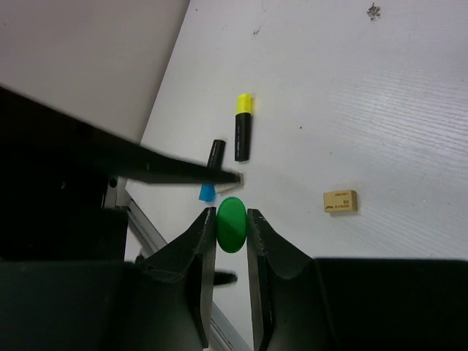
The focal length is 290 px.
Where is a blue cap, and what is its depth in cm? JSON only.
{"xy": [207, 191], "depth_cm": 46.9}
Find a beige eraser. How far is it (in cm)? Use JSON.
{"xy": [344, 200], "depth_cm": 30.1}
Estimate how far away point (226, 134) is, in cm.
48.2
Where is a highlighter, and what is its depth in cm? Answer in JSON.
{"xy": [244, 100], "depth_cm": 44.3}
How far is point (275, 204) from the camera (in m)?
0.38
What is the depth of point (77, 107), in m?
0.63
